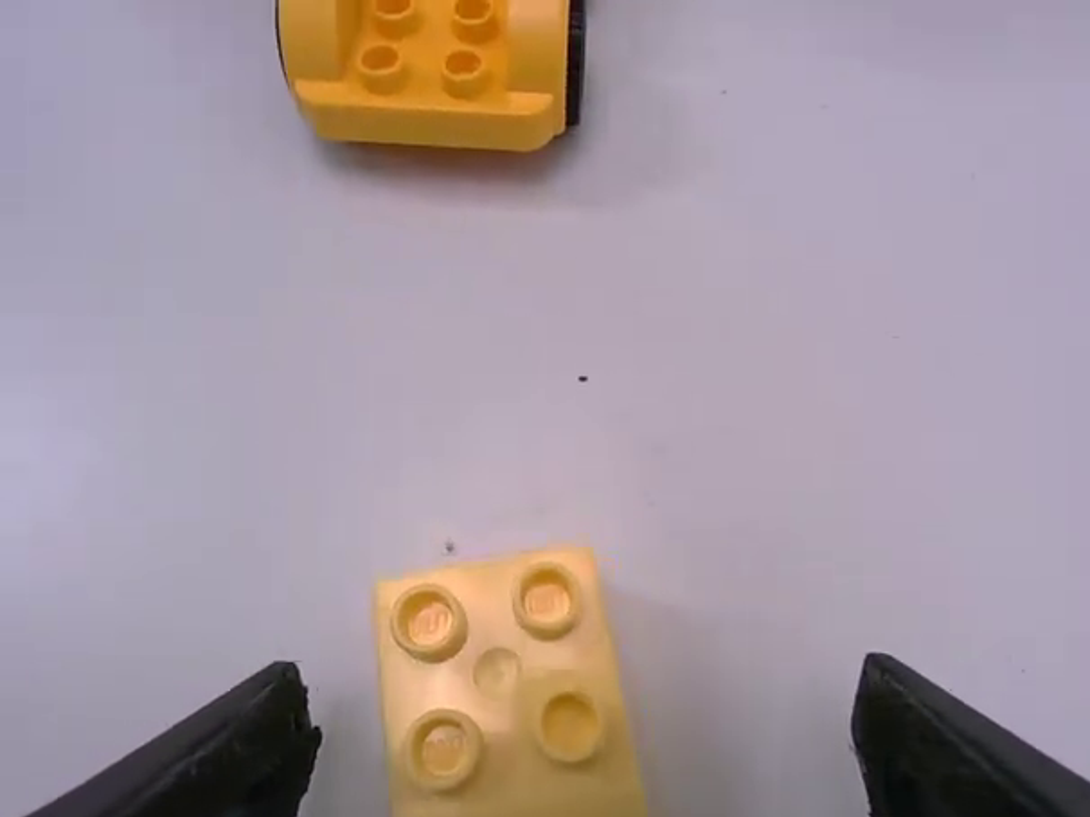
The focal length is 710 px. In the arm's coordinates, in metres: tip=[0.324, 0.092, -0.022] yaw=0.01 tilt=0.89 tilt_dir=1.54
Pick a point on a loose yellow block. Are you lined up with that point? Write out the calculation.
Loose yellow block: at (504, 754)
Where the gripper would land, going straight down: (583, 699)
Error right in the image ~ -0.010 m
Error up in the image ~ -0.007 m
Image right, in the arm's axes = (cos(yaw), sin(yaw)) = (cos(0.01), sin(0.01)) = (1.000, 0.010)
Image up, in the arm's axes = (-sin(yaw), cos(yaw)) = (-0.010, 1.000)
Move = error right * image right + error up * image up = -0.010 * (1.000, 0.010) + (-0.007) * (-0.010, 1.000) = (-0.010, -0.007) m
New position = tip + move = (0.324, 0.092) + (-0.010, -0.007) = (0.314, 0.085) m
Length of the move = sqrt((-0.010)**2 + (-0.007)**2) = 0.012 m
Lined up (within 0.02 m)? 0.012 < 0.02, so yes
